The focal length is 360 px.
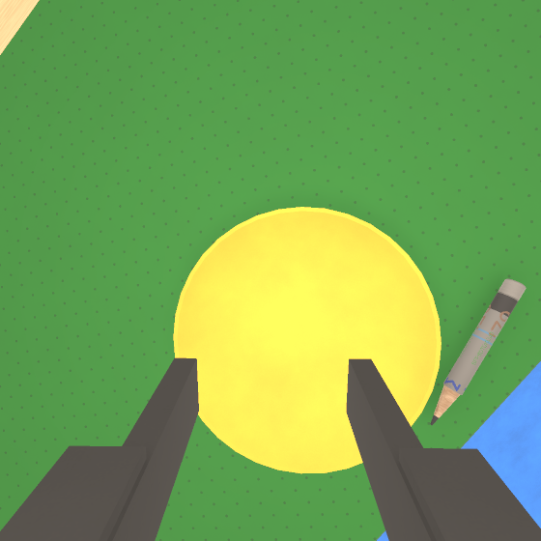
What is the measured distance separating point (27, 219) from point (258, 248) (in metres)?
0.216

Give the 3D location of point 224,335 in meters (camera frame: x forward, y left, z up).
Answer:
(0.296, 0.037, -0.053)

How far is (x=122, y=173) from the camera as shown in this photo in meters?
0.317

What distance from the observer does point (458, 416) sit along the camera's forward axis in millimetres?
283

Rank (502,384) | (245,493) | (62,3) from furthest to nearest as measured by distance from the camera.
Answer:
(62,3) → (245,493) → (502,384)

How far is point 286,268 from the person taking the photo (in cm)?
29.5

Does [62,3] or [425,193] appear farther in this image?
[62,3]

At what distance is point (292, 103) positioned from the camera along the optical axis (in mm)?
299

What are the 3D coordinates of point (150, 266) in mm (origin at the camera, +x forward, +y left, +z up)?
(314, 104, 4)

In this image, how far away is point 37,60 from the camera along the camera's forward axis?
32.7 cm

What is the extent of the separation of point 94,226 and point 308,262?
0.191m

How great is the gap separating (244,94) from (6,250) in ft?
0.839

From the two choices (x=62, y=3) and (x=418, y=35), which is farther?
(x=62, y=3)

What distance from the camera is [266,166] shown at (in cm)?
30.2

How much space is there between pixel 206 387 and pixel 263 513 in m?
0.121

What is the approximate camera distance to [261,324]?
29.8 cm

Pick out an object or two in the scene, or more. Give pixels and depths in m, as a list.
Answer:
- marker (479, 344): 0.269 m
- bowl (302, 333): 0.294 m

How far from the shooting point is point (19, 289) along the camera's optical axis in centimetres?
32.8
